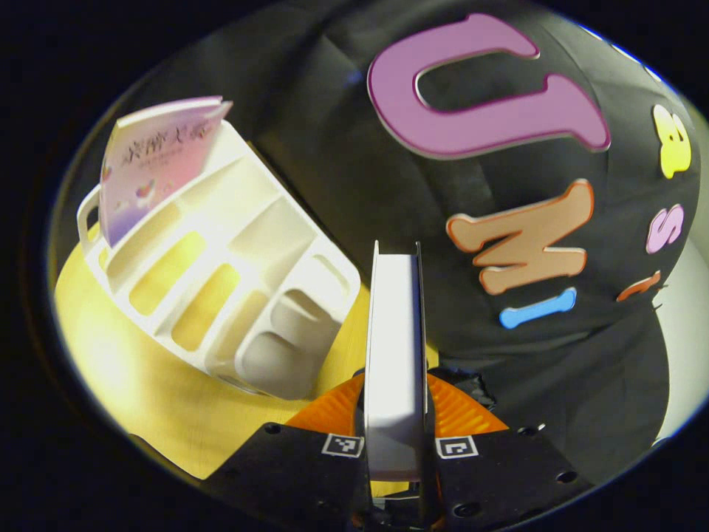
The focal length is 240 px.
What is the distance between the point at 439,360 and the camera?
89.6 cm

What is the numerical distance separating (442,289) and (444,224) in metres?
0.224

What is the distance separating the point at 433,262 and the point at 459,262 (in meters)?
0.057

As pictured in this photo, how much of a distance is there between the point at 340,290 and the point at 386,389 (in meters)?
0.252

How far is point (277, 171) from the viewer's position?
45.1 centimetres

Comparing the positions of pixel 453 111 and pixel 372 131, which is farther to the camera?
pixel 372 131

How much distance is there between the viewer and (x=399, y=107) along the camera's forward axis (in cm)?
27.2

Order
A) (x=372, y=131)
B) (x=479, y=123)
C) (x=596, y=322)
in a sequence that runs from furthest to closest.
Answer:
(x=596, y=322) → (x=372, y=131) → (x=479, y=123)

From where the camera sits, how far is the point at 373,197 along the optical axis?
0.429 meters

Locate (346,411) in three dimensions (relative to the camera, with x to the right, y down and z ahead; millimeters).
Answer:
(-7, 73, 87)

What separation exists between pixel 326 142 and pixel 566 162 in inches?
16.77

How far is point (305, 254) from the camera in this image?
0.322 m

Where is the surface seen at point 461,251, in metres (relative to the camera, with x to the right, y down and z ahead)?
(0.225, -0.035, 0.460)

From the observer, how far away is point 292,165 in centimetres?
43.1

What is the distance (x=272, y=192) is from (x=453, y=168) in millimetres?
285

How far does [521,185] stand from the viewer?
30.9 cm

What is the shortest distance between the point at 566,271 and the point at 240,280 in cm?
71.6

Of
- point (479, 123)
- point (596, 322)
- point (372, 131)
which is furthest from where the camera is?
point (596, 322)

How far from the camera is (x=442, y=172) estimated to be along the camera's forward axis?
344 millimetres

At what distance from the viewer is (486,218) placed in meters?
0.379

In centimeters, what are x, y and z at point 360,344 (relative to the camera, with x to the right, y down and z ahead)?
(0.9, 23.9, 60.4)

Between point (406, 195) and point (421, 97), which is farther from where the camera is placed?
point (406, 195)
